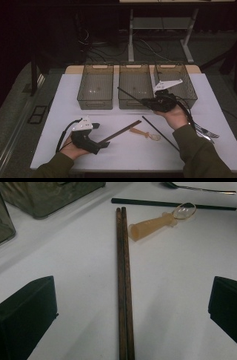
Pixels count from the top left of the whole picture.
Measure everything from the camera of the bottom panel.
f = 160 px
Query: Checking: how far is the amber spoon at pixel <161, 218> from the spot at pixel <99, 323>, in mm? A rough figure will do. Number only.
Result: 162
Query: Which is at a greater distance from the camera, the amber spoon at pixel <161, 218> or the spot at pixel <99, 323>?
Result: amber spoon at pixel <161, 218>
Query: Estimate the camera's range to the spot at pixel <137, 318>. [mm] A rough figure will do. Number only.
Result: 136
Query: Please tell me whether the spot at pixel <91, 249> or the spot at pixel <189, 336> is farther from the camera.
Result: spot at pixel <91, 249>
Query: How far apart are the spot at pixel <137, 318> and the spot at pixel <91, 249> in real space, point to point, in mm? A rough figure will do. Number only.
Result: 91
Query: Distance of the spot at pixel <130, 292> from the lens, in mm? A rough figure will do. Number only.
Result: 150
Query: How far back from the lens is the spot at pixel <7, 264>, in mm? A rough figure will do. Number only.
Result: 150
